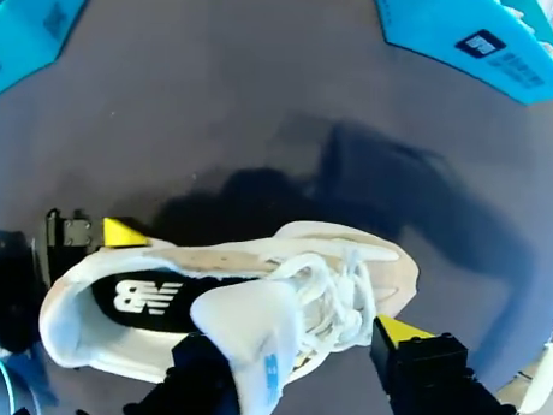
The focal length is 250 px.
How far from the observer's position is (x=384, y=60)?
0.781 ft

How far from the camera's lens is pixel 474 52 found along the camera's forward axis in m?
0.205

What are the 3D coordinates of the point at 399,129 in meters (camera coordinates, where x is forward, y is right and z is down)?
(0.241, 0.129, -0.087)

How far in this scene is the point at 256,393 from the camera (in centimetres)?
7.3

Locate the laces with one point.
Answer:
(336, 295)

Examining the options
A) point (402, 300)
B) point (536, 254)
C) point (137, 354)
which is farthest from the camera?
point (536, 254)

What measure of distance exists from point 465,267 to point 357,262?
0.745ft

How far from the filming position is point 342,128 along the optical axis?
230 millimetres

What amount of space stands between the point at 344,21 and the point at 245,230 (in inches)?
10.19

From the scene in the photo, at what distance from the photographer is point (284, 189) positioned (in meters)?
0.222

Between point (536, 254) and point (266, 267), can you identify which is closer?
point (266, 267)

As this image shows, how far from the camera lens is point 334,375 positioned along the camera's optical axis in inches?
9.07

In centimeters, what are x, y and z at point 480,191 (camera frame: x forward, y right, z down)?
(26.2, 27.3, -2.7)

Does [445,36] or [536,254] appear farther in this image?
[536,254]

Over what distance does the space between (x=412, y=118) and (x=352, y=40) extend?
4.51 inches

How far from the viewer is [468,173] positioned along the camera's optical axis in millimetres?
258

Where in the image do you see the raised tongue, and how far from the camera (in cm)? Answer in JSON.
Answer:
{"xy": [250, 348], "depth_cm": 7.9}

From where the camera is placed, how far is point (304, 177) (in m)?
0.225

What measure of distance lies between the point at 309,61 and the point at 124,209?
22.4cm
